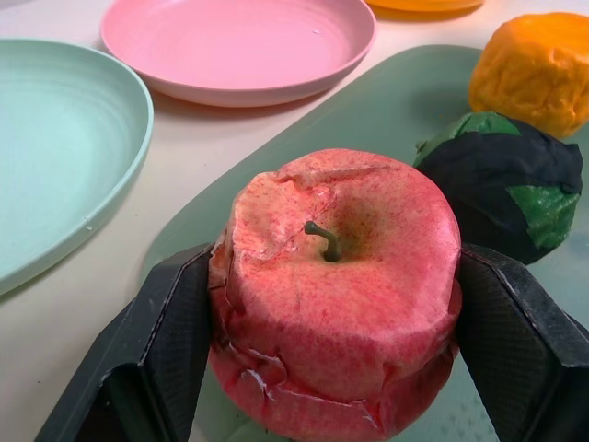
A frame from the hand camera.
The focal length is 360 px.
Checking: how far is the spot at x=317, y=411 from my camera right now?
approx. 7.2 centimetres

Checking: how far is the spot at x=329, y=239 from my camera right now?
approx. 9.2 centimetres

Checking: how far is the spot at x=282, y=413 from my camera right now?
approx. 7.4 centimetres

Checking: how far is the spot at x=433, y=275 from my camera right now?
approx. 7.4 centimetres

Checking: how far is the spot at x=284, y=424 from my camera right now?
approx. 7.4 centimetres

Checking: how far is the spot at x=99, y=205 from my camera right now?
approx. 15.0 centimetres

